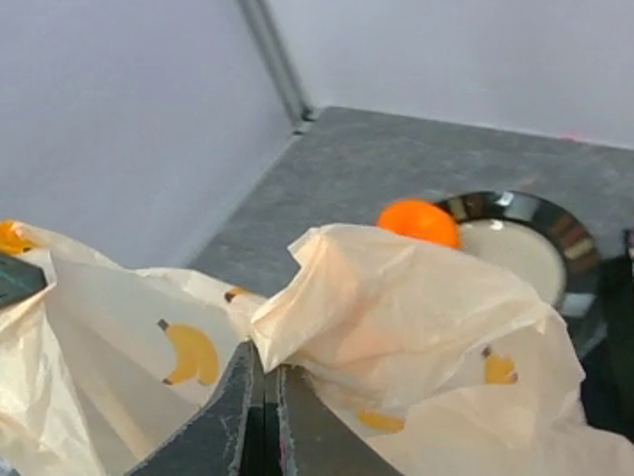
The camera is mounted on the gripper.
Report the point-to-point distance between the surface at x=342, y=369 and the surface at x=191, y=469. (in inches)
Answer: The distance is about 2.8 in.
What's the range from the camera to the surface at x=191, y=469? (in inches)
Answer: Approximately 3.2 in.
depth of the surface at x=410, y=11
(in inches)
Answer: Its depth is about 32.0 in.
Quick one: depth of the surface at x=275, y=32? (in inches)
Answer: 38.3 in from the camera.
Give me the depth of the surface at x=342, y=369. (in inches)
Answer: 5.9 in or so.
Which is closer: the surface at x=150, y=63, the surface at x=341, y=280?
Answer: The nearer one is the surface at x=341, y=280.
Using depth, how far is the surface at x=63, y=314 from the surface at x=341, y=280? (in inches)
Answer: About 9.0 in.
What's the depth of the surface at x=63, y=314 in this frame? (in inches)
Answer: I'd estimate 13.0 in.
